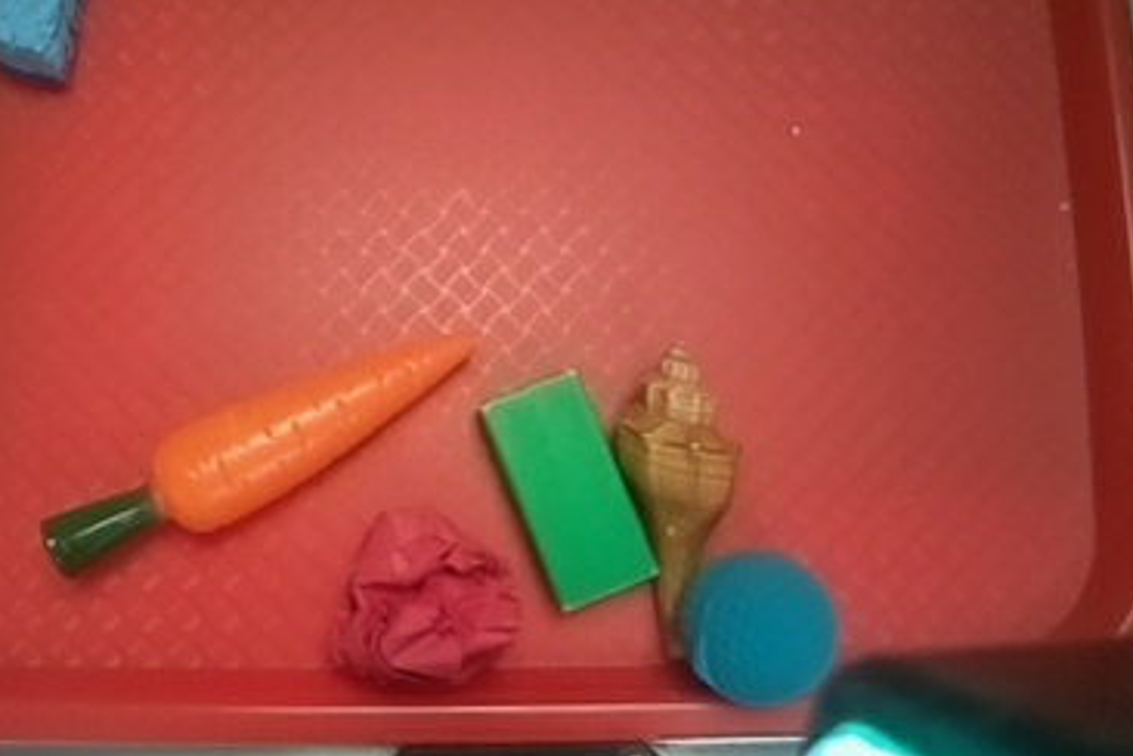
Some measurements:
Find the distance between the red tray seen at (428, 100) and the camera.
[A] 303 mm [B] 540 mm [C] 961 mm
[A] 303 mm
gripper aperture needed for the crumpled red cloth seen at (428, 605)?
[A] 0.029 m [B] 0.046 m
[B] 0.046 m
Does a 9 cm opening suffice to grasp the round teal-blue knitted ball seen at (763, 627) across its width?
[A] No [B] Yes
[B] Yes
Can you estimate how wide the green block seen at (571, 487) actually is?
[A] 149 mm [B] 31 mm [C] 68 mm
[B] 31 mm
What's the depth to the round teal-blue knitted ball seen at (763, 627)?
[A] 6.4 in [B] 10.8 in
[B] 10.8 in
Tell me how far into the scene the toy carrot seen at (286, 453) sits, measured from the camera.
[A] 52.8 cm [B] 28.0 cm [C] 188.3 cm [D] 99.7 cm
[B] 28.0 cm
